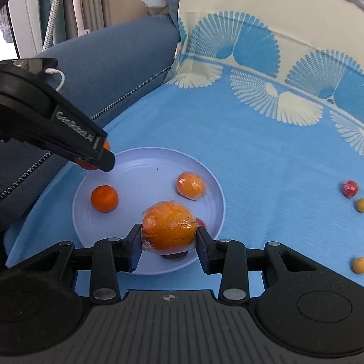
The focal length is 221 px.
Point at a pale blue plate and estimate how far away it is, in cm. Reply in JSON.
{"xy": [148, 172], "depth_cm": 33.5}
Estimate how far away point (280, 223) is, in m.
0.281
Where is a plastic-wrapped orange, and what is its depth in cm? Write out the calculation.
Position in the image: (169, 226)
Edges: (141, 230), (196, 227)
Apparent size = √((196 − 141)² + (230 − 227)²) = 55 px
Real size ≈ 3.3 cm
Depth = focal length × real size ÷ apparent size = 221 × 3.3 ÷ 55 = 13.3 cm
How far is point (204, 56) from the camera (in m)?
0.548
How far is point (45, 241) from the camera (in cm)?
25.6
